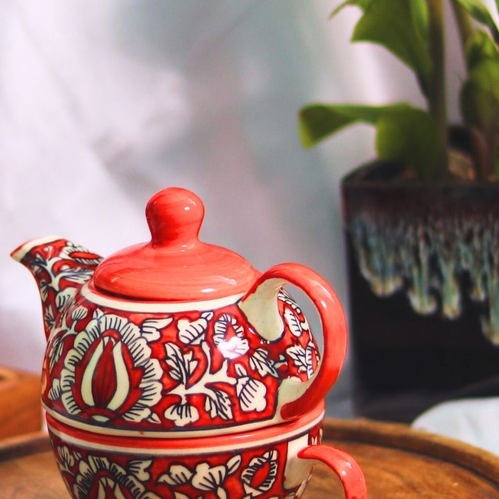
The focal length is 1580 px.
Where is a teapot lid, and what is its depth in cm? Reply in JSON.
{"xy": [175, 258], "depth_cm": 70.7}
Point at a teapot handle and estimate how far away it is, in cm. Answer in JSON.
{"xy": [328, 326], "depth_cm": 67.7}
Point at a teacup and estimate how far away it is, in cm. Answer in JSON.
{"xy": [202, 486], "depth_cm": 68.6}
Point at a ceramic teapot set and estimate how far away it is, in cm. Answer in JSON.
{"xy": [189, 389], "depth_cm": 67.7}
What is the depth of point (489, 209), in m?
0.955
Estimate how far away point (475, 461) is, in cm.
82.5
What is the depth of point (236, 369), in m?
0.682
